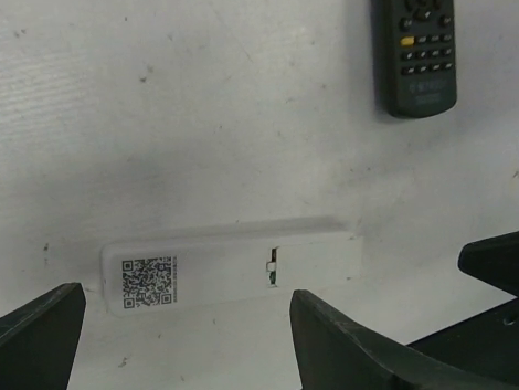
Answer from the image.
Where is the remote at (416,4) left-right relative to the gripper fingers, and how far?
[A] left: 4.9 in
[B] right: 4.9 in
B
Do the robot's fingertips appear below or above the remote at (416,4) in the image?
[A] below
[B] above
A
